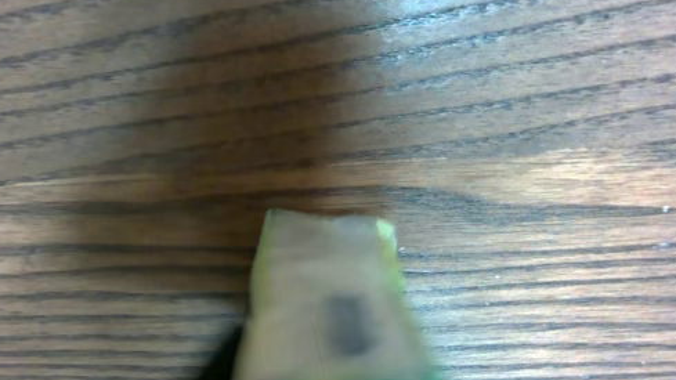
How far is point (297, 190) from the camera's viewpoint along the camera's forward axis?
96 millimetres

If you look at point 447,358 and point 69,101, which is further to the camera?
point 447,358

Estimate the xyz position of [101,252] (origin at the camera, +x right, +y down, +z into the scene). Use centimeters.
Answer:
(-5.3, 1.4, 9.7)

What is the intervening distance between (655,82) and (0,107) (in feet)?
0.43

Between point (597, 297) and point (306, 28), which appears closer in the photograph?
point (306, 28)

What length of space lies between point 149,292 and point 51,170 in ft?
0.11

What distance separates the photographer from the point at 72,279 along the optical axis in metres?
0.10

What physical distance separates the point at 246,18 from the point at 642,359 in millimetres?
123

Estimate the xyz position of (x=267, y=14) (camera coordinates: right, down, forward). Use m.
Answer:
(-0.013, -0.033, 0.084)

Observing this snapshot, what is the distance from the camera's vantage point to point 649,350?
0.11 metres

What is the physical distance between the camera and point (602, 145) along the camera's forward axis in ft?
0.32

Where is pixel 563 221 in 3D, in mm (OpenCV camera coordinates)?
(49, 7, 102)

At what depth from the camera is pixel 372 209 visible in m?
0.10

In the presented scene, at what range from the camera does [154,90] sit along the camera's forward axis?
0.09 m

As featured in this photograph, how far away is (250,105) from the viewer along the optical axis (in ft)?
0.29

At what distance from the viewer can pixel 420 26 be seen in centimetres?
8.7

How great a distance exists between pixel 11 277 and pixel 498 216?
111mm

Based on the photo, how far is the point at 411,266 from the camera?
10.3 cm

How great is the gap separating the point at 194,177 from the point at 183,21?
0.03m

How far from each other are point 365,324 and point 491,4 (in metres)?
0.06
